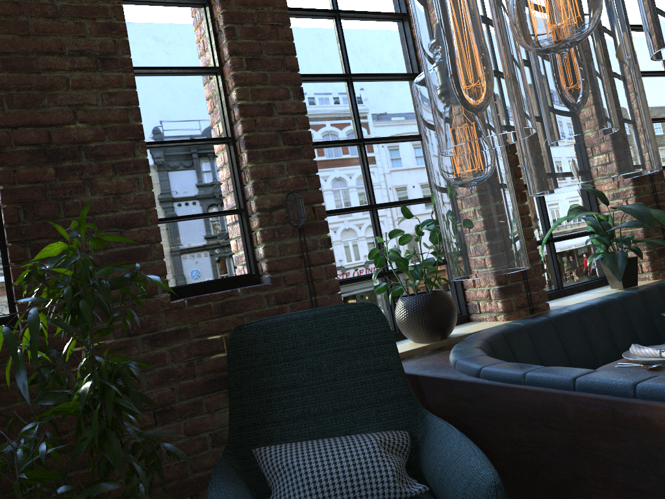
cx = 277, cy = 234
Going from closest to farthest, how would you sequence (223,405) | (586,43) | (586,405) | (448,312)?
1. (586,43)
2. (586,405)
3. (223,405)
4. (448,312)

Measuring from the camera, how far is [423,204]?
305 cm

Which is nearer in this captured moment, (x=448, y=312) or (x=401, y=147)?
(x=448, y=312)

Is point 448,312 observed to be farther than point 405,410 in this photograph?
Yes

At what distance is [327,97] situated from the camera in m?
2.89

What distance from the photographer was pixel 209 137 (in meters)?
2.43

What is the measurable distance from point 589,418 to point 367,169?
1657mm

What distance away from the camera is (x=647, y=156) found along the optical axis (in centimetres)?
34

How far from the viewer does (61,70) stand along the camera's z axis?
2060 mm

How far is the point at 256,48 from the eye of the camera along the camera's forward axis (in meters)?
2.42

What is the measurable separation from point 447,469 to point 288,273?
3.25ft

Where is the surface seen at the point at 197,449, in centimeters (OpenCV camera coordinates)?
(-29, 78, 208)

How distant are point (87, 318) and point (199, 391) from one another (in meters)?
0.82

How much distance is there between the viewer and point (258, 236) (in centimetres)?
234

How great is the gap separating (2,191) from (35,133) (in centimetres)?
23

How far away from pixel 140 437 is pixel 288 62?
1615 millimetres

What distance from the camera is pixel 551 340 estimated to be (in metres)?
2.65

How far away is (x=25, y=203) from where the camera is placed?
6.43 ft

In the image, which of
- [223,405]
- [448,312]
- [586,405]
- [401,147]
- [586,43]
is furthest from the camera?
[401,147]

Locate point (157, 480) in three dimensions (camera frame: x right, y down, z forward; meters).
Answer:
(-0.42, 0.86, 2.01)

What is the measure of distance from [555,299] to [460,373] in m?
1.61

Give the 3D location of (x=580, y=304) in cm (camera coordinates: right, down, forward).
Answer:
(154, 35, 291)

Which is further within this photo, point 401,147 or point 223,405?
point 401,147
